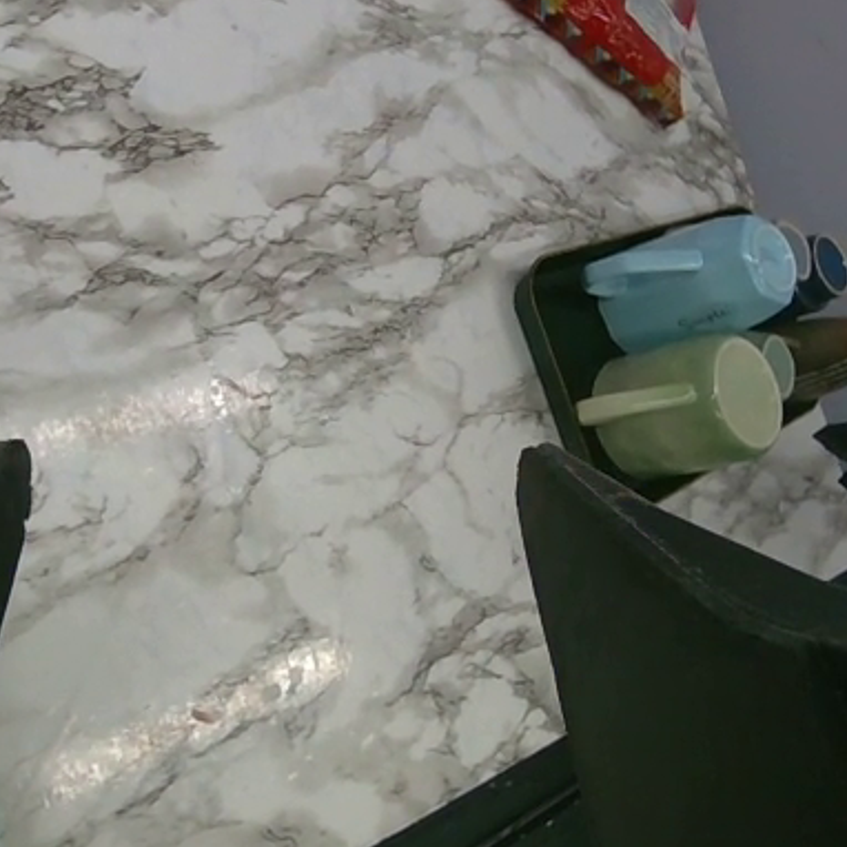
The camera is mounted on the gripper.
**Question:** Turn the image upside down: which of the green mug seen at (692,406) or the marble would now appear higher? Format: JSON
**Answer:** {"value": "the green mug"}

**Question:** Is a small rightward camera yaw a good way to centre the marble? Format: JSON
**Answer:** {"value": "no"}

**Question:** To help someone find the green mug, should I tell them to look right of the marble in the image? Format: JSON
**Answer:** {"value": "yes"}

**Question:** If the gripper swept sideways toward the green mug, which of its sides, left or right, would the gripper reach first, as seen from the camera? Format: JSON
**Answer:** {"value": "left"}

